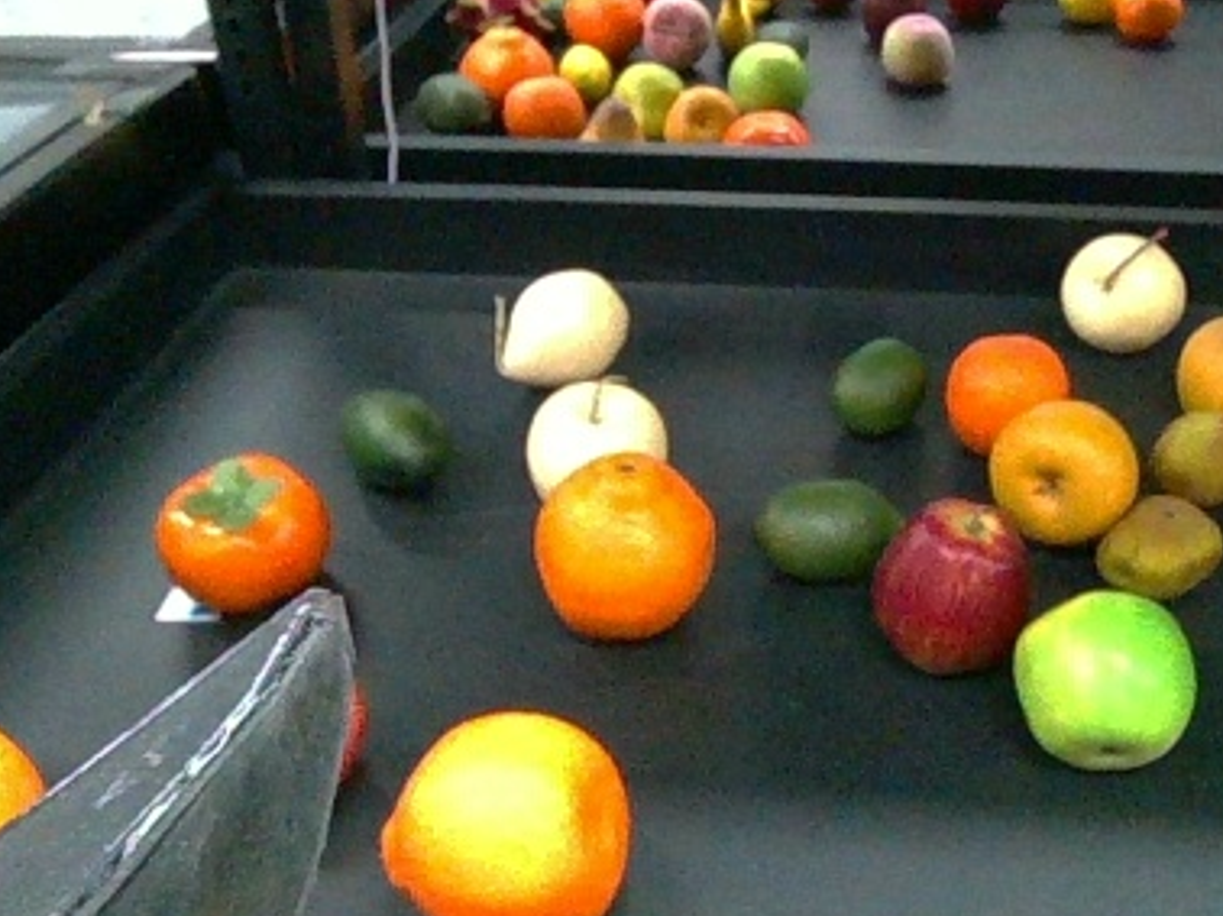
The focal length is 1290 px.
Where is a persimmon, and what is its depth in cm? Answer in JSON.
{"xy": [244, 529], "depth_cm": 68.1}
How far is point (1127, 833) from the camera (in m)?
0.589
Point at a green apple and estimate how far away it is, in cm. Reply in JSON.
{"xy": [1104, 681], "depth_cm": 58.6}
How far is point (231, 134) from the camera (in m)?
1.071
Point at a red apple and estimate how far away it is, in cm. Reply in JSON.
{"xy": [952, 584], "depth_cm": 64.5}
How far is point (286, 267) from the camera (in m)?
1.070
